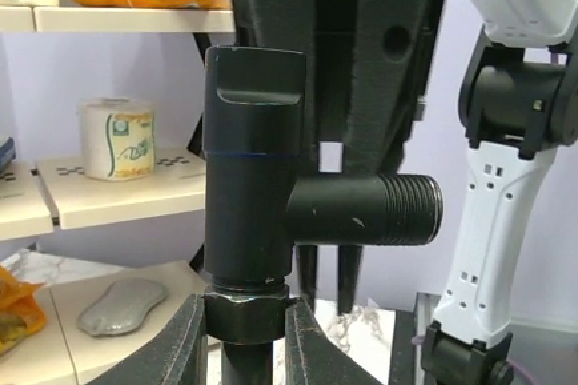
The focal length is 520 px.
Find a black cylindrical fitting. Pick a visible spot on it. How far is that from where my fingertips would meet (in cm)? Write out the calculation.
Where the fingertips would meet: pixel (248, 310), depth ≈ 14.9 cm
Black cylindrical fitting: pixel (334, 208), depth ≈ 13.6 cm
Ahead = object depth - fingertip depth = 13.6 - 14.9 = -1.3 cm
Right of the fingertips ≈ 2.3 cm
Down from the fingertips ≈ -2.8 cm
Distance = √(ahead² + right² + down²) = √((-1.3)² + 2.3² + (-2.8)²) = 3.8 cm
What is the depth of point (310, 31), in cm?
15.0
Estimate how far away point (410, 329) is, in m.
0.795
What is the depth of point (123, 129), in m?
0.661
